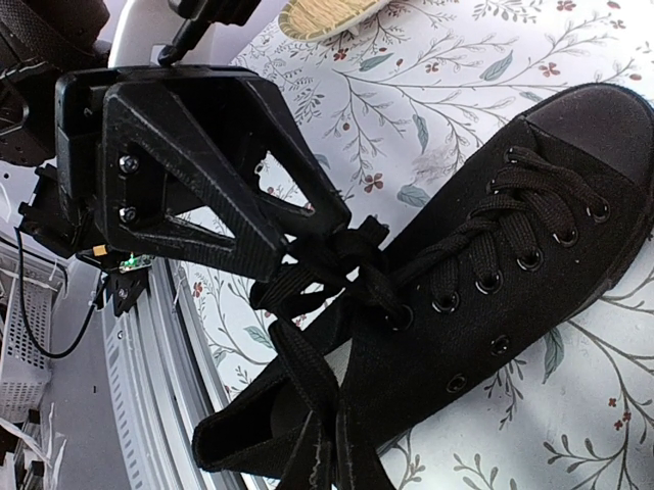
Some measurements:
The spot at (314, 235) has a depth from the camera of 13 cm.
From the camera's viewpoint, the farther of the spot at (325, 407) and the spot at (244, 107) is the spot at (244, 107).
The camera is separated from the spot at (313, 419) by 8 cm.
The picture puts the spot at (221, 295) at a depth of 26 cm.
The distance between the lens and the spot at (236, 196) is 10 cm.
The real-world distance between the spot at (314, 235) and the spot at (313, 419) is approximately 7 cm.
